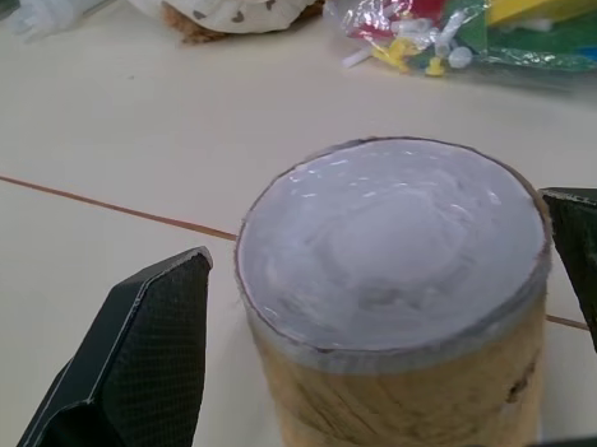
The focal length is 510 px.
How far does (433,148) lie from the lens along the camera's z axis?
9.4 cm

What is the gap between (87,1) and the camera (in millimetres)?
408

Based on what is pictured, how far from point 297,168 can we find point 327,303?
0.034m

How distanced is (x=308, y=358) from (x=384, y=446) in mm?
21

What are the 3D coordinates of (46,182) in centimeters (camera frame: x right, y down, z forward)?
(-11.5, -1.9, 23.1)

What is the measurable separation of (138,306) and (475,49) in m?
0.191

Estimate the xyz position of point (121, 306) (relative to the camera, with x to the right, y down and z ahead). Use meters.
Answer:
(-0.026, 0.012, 0.074)

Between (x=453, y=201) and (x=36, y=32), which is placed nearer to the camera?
(x=453, y=201)

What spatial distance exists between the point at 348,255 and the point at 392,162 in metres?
0.024

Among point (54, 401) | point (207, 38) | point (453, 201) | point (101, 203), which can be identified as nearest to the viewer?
point (54, 401)

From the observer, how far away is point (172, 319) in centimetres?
8.2

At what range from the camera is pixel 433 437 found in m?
0.076

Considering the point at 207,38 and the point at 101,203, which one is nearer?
the point at 101,203

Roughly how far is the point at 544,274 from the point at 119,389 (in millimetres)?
61

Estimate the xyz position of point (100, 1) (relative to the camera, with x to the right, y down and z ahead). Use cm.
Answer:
(-16.1, -18.0, 40.7)

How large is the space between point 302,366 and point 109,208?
163 millimetres

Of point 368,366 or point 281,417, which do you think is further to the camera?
point 281,417

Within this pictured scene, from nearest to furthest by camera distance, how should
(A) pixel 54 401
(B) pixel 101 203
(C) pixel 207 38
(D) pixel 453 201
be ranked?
(A) pixel 54 401, (D) pixel 453 201, (B) pixel 101 203, (C) pixel 207 38

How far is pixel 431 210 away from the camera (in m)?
0.082

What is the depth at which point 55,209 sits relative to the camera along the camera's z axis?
21.5 cm

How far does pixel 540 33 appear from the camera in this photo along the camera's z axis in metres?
0.197

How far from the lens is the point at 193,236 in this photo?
0.632 ft

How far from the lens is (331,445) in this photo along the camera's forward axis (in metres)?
0.082
